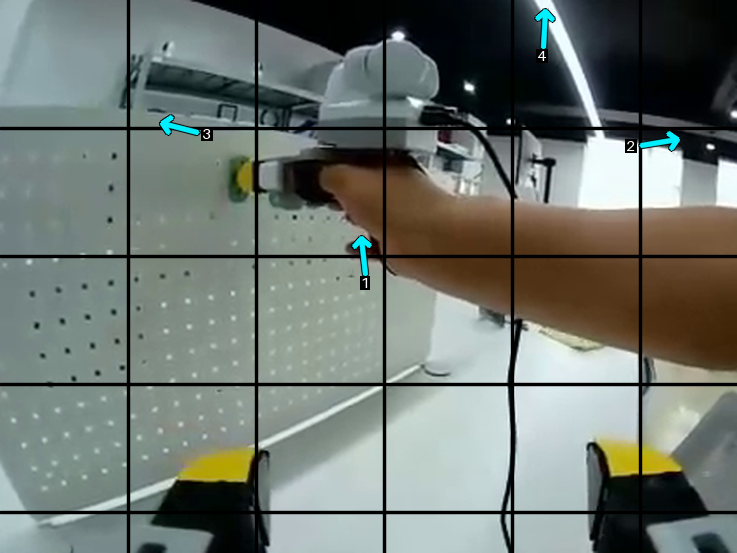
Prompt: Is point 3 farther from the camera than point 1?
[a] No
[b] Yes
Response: a

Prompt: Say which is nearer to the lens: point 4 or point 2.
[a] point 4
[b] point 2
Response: a

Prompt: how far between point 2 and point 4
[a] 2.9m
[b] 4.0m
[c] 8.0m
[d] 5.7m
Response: b

